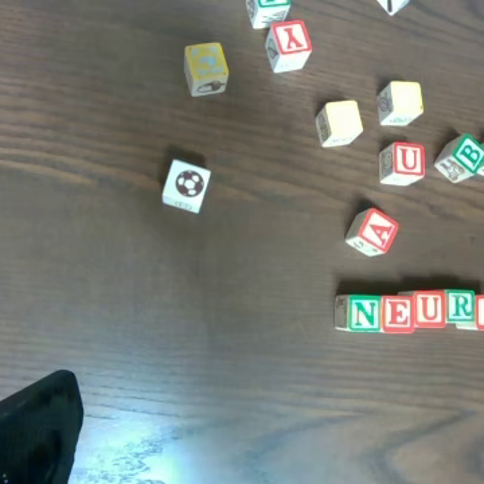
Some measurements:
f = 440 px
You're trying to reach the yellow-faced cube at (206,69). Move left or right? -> left
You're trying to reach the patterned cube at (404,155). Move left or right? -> right
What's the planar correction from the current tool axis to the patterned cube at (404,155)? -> right 10.7 centimeters and down 2.8 centimeters
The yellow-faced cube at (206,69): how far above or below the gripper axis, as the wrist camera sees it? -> up 4.3 centimeters
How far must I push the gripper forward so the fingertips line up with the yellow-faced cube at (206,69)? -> approx. 31.0 centimeters
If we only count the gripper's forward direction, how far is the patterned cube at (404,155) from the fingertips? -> approx. 31.2 centimeters
